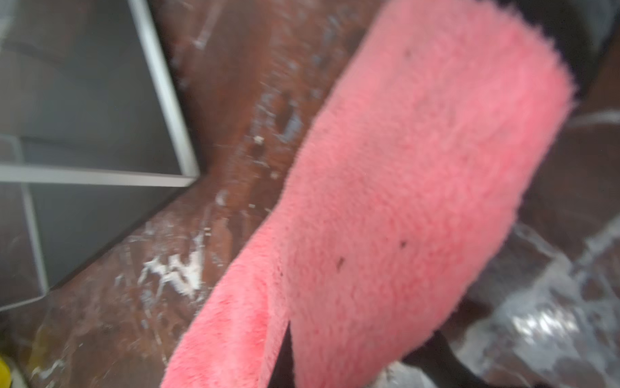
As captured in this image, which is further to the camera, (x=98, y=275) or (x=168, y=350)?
(x=98, y=275)

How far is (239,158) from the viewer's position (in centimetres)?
16.1

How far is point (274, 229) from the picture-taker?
0.13 meters

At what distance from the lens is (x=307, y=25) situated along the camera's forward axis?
138 millimetres

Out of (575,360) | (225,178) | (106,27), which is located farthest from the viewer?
(106,27)

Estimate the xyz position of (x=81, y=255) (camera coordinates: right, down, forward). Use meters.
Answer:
(-0.250, 0.063, 0.247)

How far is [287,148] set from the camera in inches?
5.68

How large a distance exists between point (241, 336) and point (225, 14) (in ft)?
0.66

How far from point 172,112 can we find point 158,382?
21.8cm

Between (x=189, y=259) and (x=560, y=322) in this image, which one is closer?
(x=560, y=322)

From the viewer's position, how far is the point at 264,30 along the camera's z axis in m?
0.15

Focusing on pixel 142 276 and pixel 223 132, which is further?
pixel 142 276

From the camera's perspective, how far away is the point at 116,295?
0.747ft

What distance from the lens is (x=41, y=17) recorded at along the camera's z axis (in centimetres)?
30.2

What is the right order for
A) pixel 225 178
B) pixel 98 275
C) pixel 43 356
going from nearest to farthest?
pixel 225 178 < pixel 98 275 < pixel 43 356

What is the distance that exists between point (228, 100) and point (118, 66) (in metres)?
0.13

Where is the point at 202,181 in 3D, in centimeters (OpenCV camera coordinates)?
(-8.3, -0.9, 17.6)

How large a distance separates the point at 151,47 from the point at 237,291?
0.629ft

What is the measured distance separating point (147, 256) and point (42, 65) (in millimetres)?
311

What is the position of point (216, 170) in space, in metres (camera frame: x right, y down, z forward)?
(-0.070, -0.016, 0.170)

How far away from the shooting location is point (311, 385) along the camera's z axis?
0.209 feet

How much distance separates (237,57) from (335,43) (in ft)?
0.24

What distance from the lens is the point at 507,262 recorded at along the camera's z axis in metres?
0.10
